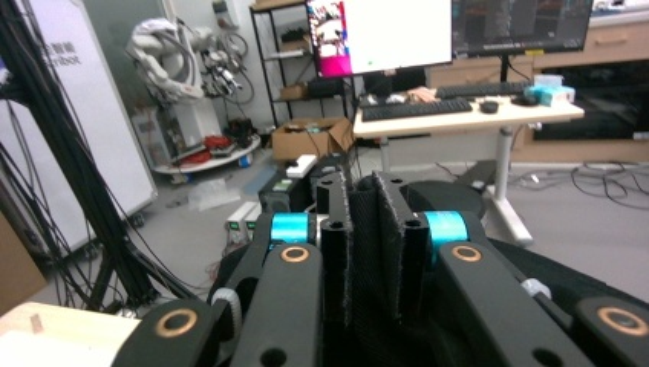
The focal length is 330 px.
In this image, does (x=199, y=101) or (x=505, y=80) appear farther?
(x=199, y=101)

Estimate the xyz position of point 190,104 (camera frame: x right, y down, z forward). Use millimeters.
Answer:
(-1152, -673, 2854)

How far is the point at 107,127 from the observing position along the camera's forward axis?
1978 mm

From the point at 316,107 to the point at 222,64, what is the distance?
3.154 ft

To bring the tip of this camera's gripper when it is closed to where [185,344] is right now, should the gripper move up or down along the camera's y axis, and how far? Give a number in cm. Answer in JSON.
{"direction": "down", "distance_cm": 1.7}

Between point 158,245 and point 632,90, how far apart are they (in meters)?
3.216

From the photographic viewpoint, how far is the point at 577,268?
56.97 inches

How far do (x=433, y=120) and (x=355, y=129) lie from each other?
1.020 ft

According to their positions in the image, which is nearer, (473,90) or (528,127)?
(473,90)

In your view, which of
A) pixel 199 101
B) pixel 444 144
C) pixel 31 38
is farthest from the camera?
pixel 199 101

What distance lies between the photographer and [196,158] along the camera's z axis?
9.497 ft

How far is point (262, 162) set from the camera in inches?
118.93

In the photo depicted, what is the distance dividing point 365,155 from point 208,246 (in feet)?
4.834

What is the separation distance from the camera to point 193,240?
2.016m

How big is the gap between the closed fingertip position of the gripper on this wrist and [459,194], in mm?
1079

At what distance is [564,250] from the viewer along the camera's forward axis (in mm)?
1559

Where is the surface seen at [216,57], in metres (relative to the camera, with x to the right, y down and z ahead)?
(-0.960, -1.119, 2.949)

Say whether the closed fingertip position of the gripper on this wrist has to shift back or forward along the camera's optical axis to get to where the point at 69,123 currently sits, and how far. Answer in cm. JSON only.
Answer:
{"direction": "forward", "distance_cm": 105.4}

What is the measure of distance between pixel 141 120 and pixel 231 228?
153.2 cm

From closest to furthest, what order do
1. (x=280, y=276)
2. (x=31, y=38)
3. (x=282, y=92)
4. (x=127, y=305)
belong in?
(x=280, y=276)
(x=31, y=38)
(x=127, y=305)
(x=282, y=92)

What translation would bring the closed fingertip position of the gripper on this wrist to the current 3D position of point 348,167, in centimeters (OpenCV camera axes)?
(12.7, -9.6, 180.5)

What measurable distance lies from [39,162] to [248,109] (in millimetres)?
1991

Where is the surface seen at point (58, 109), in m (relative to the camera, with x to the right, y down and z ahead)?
(-0.916, -0.254, 1.138)

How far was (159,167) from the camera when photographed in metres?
2.831

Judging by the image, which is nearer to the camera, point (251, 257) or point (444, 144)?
point (251, 257)

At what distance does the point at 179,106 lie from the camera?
289.3 centimetres

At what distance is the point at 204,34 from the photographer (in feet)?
9.950
